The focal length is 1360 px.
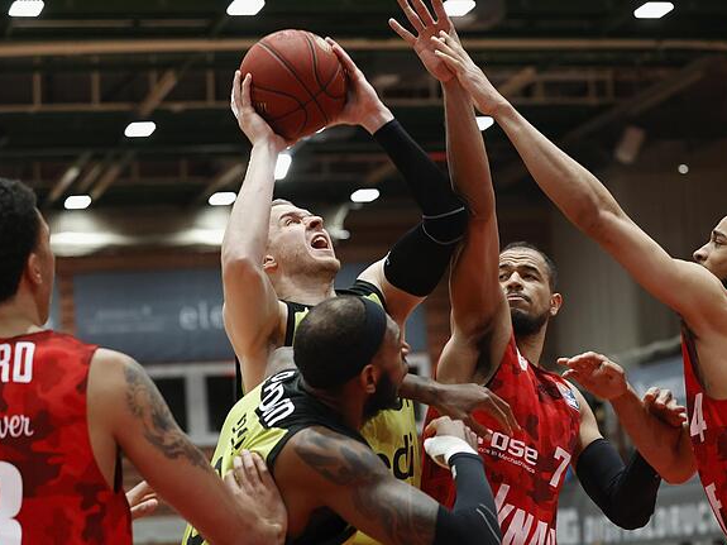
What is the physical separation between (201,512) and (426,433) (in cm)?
95

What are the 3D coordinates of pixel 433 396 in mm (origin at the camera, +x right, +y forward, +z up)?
(188, 3684, -335)

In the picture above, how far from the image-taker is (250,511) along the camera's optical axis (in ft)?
9.87

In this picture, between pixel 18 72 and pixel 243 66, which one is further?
pixel 18 72

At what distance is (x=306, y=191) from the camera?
1815 centimetres

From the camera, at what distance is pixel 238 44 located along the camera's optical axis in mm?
13362

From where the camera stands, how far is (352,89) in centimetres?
436

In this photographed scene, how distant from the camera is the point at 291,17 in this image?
12.7 meters

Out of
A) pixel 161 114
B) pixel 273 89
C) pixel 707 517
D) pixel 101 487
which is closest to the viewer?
pixel 101 487

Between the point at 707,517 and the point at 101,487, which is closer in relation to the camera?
the point at 101,487

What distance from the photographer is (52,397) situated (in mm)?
2754

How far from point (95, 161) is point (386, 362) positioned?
1361 centimetres

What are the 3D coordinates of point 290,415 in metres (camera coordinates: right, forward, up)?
(-0.18, 3.42, -0.36)

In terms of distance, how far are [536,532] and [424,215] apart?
1.04m

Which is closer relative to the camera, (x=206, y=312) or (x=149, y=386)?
(x=149, y=386)

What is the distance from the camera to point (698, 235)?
49.9 feet

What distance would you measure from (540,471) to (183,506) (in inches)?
65.6

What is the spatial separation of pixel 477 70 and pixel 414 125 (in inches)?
454

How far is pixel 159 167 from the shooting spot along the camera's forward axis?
692 inches

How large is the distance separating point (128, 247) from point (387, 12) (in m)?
6.51

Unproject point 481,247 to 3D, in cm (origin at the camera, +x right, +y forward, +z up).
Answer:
(36, 420, 8)

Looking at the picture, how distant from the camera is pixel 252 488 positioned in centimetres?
327

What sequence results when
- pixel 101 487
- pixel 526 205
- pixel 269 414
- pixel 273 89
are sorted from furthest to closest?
1. pixel 526 205
2. pixel 273 89
3. pixel 269 414
4. pixel 101 487
